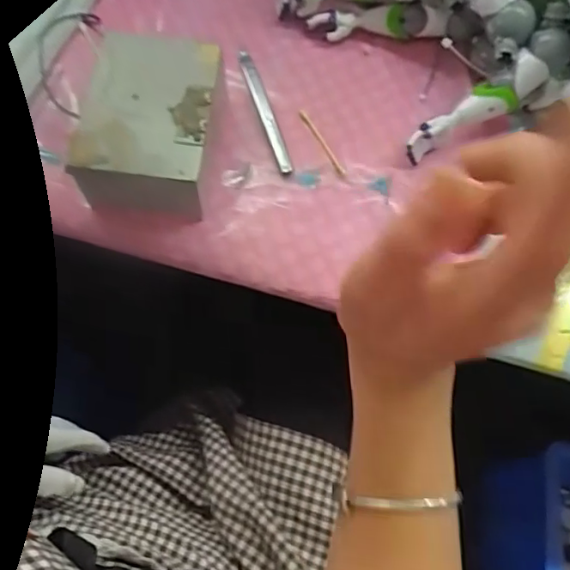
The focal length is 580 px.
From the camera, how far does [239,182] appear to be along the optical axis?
18.22 inches

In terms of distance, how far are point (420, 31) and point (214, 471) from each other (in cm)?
42.3

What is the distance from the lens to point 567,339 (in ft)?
1.390

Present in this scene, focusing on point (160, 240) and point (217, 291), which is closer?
point (160, 240)

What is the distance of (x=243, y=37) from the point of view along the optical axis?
50.8 centimetres

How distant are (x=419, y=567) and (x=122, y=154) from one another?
313 millimetres

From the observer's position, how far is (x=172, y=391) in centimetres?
62.3

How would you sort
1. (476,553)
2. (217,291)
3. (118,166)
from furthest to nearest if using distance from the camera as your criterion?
(476,553) > (217,291) > (118,166)

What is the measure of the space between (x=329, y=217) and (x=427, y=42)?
18.9cm

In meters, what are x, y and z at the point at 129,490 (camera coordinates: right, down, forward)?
(-0.147, 0.194, 0.546)

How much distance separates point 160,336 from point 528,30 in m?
0.435

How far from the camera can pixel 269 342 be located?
577 millimetres

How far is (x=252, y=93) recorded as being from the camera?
486 millimetres

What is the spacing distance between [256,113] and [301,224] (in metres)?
0.109

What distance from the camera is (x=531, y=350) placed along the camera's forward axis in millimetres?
427

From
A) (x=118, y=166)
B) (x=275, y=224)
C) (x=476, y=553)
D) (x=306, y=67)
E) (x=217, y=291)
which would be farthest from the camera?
(x=476, y=553)

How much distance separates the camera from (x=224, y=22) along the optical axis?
516 millimetres

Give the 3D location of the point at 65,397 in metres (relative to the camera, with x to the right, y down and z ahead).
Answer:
(-0.241, 0.123, 0.634)

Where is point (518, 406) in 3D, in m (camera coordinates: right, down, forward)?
(0.316, 0.165, 0.784)

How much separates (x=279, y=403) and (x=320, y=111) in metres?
0.296

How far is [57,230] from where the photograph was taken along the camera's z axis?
1.526 ft

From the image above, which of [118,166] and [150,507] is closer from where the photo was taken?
[118,166]
